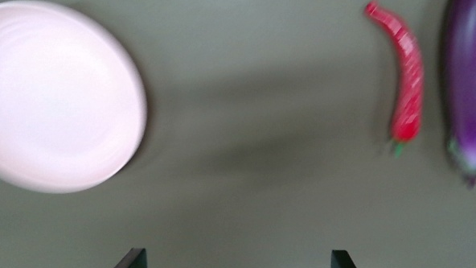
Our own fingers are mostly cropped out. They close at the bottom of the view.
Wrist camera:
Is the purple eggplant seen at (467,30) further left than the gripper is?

no

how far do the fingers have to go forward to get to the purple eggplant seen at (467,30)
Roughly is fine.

That'd be 17cm.

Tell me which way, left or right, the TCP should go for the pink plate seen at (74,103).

I'm going with left.

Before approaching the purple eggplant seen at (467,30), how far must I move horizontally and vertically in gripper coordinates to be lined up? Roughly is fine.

Move the gripper 22cm to the right and 16cm up.

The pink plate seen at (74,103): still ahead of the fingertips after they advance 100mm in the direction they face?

yes

